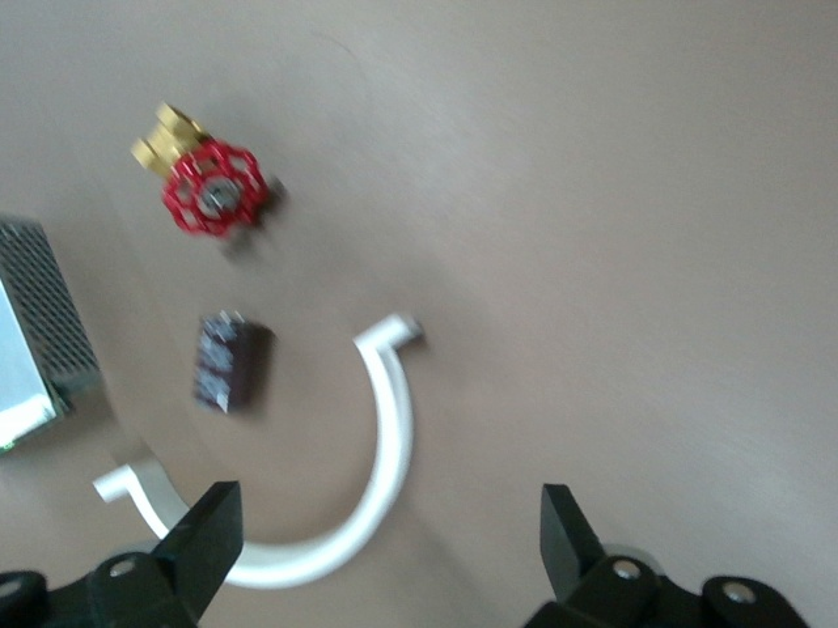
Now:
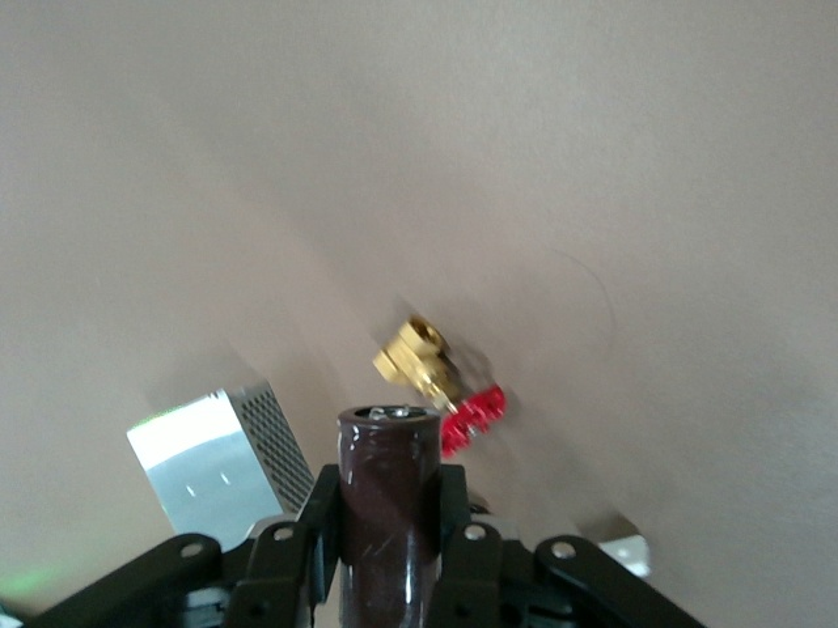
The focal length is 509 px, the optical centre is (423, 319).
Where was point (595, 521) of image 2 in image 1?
[367, 316]
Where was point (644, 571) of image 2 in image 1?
[402, 332]
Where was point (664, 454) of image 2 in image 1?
[427, 225]
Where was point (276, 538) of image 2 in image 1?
on the gripper
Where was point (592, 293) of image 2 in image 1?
[349, 70]
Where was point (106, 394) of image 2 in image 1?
out of view
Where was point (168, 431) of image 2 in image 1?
out of view
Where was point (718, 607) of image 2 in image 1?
[496, 395]
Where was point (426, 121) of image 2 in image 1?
out of view
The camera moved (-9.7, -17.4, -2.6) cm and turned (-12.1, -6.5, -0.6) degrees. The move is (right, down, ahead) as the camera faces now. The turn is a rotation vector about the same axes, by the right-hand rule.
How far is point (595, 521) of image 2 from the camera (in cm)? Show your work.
Match in image 1: (367, 316)
Lens distortion: small
Corrected for the turn = (367, 316) rotated by (12.1, 6.5, 0.6) degrees = (425, 207)
Parallax in y = 207 - 521 = -314 px
Pixels from centre = 207 - 319 = -112 px
Depth = (focal length * move down - pixels from centre * move ahead) / parallax = (509 * (-17.4) - (-112) * (-2.6)) / (-314) = (-8856.6 - 291.2) / (-314) = -9147.8 / (-314) = 29.1 cm
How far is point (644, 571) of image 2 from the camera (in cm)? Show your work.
Match in image 1: (402, 332)
Lens distortion: small
Corrected for the turn = (402, 332) rotated by (12.1, 6.5, 0.6) degrees = (461, 223)
Parallax in y = 223 - 571 = -348 px
Pixels from centre = 223 - 319 = -96 px
Depth = (focal length * move down - pixels from centre * move ahead) / parallax = (509 * (-17.4) - (-96) * (-2.6)) / (-348) = (-8856.6 - 249.6) / (-348) = -9106.2 / (-348) = 26.2 cm
